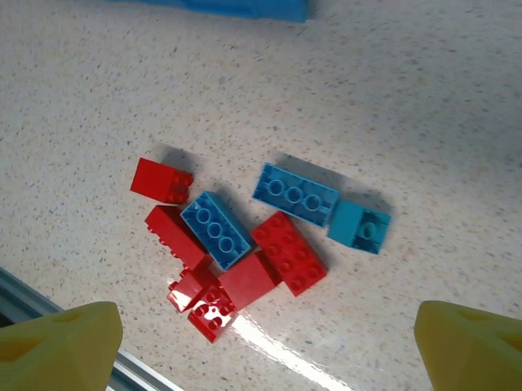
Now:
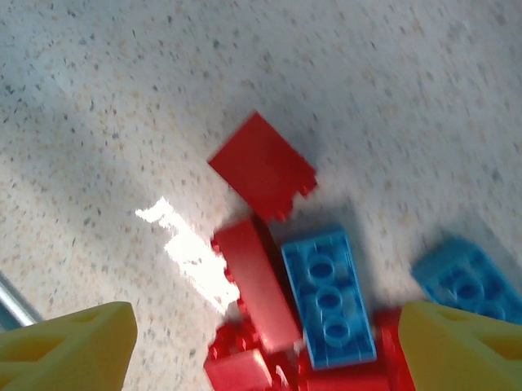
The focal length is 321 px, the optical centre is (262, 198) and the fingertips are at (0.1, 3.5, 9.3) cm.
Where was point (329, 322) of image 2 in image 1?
[220, 242]
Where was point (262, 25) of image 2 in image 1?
[143, 124]
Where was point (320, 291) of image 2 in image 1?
[208, 227]
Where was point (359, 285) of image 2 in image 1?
[225, 215]
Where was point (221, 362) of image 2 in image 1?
[173, 289]
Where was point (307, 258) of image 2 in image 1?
[195, 213]
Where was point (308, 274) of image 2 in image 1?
[199, 221]
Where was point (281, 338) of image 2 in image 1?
[196, 260]
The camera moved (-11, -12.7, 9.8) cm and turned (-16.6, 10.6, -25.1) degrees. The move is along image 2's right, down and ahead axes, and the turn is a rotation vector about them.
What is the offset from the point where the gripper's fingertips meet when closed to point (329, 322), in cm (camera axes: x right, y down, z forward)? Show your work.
Match in image 1: (220, 242)
Lens distortion: small
With the camera's turn undone = (220, 242) rotated by (16.6, -10.6, 25.1) degrees = (163, 114)
Parallax in y = 114 − 322 = -208 px
Pixels from centre = 114 − 198 = -84 px
Depth = (focal length × move down − pixels from centre × move ahead) / parallax = (321 × (-12.7) − (-84) × 9.8) / (-208) = (-4076.7 − (-823.2)) / (-208) = -3253.5 / (-208) = 15.6 cm
Right of the camera = (x − centre x) × depth / focal length = (329 − 262) × 15.6 / 321 = 3.3 cm
Down from the camera = (y − centre y) × depth / focal length = (322 − 198) × 15.6 / 321 = 6.0 cm
Offset = (right, down, depth) − fingertips = (3.3, 6.0, 15.6) − (0.1, 3.5, 9.3) = (3.2, 2.5, 6.3) cm
Between the fingers? no
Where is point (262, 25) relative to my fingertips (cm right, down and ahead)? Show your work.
Match in image 1: (143, 124)
Lens distortion: small
With the camera's turn undone = (143, 124) rotated by (16.6, -10.6, 25.1) degrees = (125, -66)
Parallax in x = 125 − 262 = -137 px
Pixels from centre = 125 − 262 = -137 px
Depth = (focal length × move right − pixels from centre × move ahead) / parallax = (321 × (-11) − (-137) × 9.8) / (-137) = (-3531 − (-1342.6)) / (-137) = -2188.4 / (-137) = 16.0 cm
Right of the camera = (x − centre x) × depth / focal length = (262 − 262) × 16.0 / 321 = 0.0 cm
Down from the camera = (y − centre y) × depth / focal length = (25 − 198) × 16.0 / 321 = -8.6 cm
Offset = (right, down, depth) − fingertips = (0.0, -8.6, 16.0) − (0.1, 3.5, 9.3) = (-0.1, -12.1, 6.7) cm
Between the fingers? no
